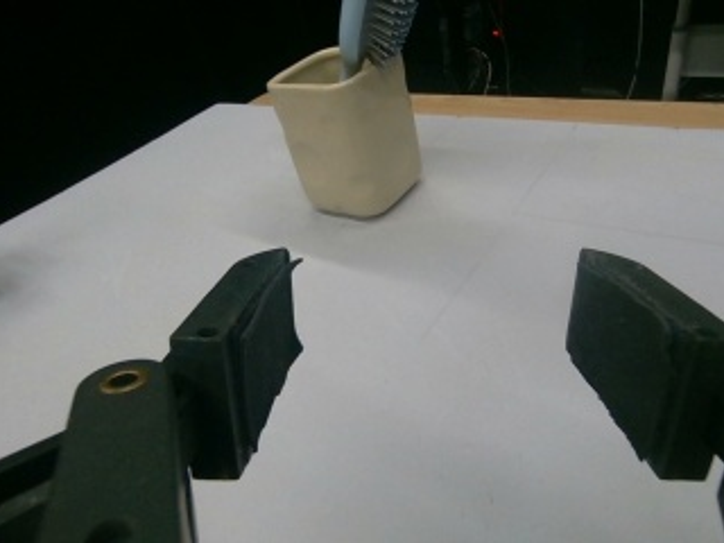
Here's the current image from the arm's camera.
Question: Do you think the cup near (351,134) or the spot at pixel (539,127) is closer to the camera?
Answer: Looks like the cup near (351,134).

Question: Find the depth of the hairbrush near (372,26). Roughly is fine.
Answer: Maybe 31 centimetres.

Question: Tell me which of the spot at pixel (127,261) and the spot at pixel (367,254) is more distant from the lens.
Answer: The spot at pixel (127,261) sits farther back.

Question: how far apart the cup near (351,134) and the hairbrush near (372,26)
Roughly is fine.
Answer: Estimated: 7 centimetres.

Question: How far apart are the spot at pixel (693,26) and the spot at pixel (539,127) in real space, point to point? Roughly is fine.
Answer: Just about 133 centimetres.

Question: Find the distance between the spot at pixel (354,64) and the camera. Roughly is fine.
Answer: Roughly 32 centimetres.

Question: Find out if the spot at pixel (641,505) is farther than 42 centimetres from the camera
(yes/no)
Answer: no

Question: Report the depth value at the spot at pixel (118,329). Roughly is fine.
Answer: It's roughly 35 centimetres from the lens.

